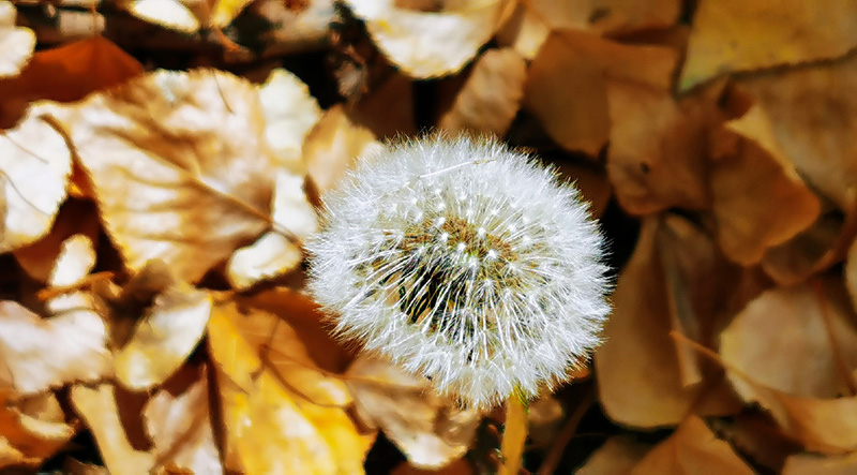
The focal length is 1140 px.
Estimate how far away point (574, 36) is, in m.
0.179
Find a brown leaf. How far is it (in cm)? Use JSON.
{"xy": [177, 166], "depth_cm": 17.9}
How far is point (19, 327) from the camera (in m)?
0.176
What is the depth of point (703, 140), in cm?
17.8
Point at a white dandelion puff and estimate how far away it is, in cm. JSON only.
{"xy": [463, 268], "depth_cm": 16.8}
